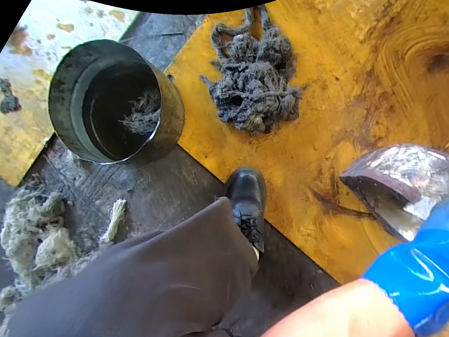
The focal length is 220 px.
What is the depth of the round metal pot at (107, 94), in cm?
50.3
